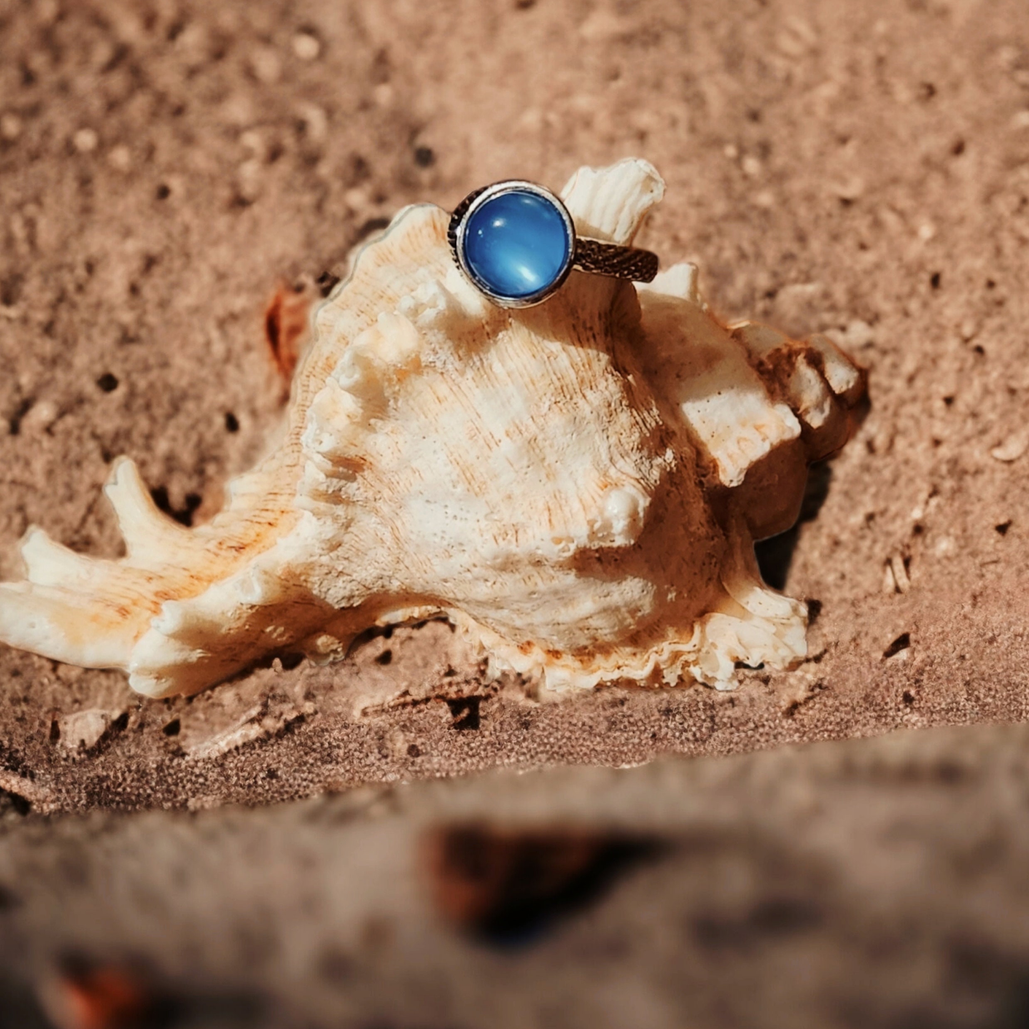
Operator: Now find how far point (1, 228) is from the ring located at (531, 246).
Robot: 8.7 cm
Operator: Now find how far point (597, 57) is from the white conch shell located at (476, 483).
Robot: 8.0 cm
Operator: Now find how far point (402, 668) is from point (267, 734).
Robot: 1.8 cm
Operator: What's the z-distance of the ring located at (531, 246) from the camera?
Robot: 16.6 cm
